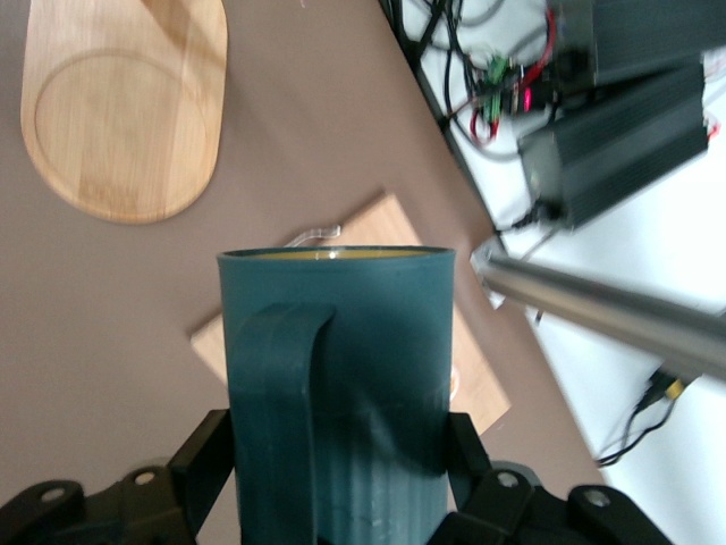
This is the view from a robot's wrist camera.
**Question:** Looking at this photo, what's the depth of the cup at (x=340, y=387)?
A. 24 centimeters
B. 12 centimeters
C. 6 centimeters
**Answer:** B

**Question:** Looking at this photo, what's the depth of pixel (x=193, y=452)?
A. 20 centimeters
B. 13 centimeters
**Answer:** B

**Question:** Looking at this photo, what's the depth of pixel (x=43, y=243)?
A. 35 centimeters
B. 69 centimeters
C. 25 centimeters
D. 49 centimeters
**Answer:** A

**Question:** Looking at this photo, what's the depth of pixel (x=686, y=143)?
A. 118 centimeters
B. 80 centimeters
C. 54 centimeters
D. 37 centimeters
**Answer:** C

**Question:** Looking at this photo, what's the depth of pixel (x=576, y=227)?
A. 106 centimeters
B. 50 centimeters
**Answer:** B

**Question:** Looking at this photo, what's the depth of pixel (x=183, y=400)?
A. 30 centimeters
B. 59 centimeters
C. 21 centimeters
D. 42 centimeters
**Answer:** D

